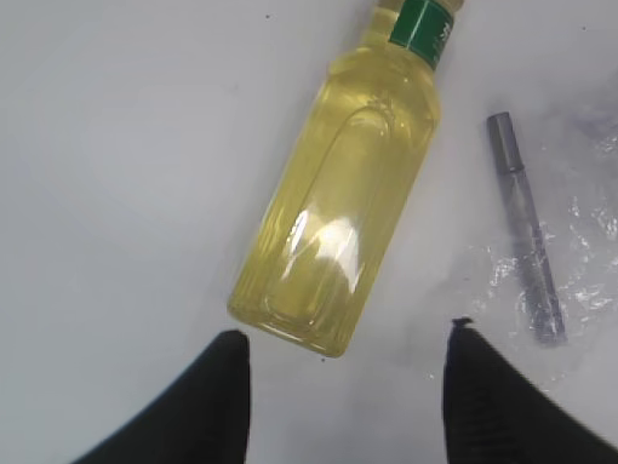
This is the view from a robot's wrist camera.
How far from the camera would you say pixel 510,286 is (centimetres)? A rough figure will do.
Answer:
Approximately 33 centimetres.
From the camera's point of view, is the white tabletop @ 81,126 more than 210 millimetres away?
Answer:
yep
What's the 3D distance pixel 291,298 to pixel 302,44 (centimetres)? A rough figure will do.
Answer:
Around 15 centimetres, point to point.
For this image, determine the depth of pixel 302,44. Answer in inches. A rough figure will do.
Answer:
13 inches from the camera.
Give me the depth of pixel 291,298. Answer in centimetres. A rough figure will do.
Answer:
Estimated at 27 centimetres.
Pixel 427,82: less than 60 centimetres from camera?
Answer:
yep
